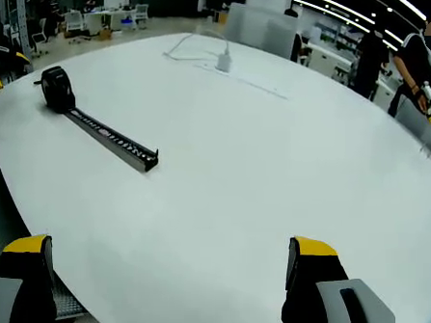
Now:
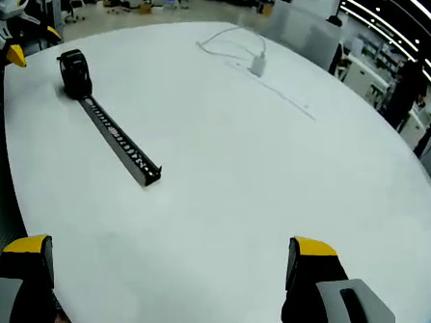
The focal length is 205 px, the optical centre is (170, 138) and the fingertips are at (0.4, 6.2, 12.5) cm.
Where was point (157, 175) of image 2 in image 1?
[155, 159]
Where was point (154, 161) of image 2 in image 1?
[150, 148]
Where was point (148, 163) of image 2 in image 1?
[145, 151]
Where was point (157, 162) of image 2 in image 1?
[152, 148]
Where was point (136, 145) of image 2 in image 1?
[129, 139]
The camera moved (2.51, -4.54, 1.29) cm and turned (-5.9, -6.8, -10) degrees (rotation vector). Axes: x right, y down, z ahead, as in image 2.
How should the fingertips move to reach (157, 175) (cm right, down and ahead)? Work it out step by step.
Same point in image 1: (155, 159)
Lens distortion: small
With the camera's turn undone = (155, 159) rotated by (5.9, 6.8, 10) degrees = (178, 137)
Shift in y = 137 - 175 = -38 px
Pixels from centre = 137 - 138 = -1 px
Depth = (focal length * move down - pixels from centre * move ahead) / shift = (205 * (-4.54) - (-1) * 1.29) / (-38) = (-930.7 - (-1.29)) / (-38) = -929.41 / (-38) = 24.5 cm
Right of the camera = (x - centre x) * depth / focal length = (157 - 170) * 24.5 / 205 = -1.6 cm
Down from the camera = (y - centre y) * depth / focal length = (175 - 138) * 24.5 / 205 = 4.4 cm
From the fingertips = (right, down, depth) - fingertips = (-1.6, 4.4, 24.5) - (0.4, 6.2, 12.5) = (-2.0, -1.8, 12.0) cm
Would the fingertips close on that exact spot? no
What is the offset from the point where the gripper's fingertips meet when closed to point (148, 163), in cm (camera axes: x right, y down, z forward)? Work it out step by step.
Same point in image 1: (145, 151)
Lens distortion: small
With the camera's turn undone = (145, 151) rotated by (5.9, 6.8, 10) degrees = (169, 128)
Shift in y = 128 - 163 = -35 px
Pixels from centre = 128 - 138 = -10 px
Depth = (focal length * move down - pixels from centre * move ahead) / shift = (205 * (-4.54) - (-10) * 1.29) / (-35) = (-930.7 - (-12.9)) / (-35) = -917.8 / (-35) = 26.2 cm
Right of the camera = (x - centre x) * depth / focal length = (148 - 170) * 26.2 / 205 = -2.8 cm
Down from the camera = (y - centre y) * depth / focal length = (163 - 138) * 26.2 / 205 = 3.2 cm
From the fingertips = (right, down, depth) - fingertips = (-2.8, 3.2, 26.2) - (0.4, 6.2, 12.5) = (-3.2, -3.0, 13.7) cm
Would the fingertips close on that exact spot? no
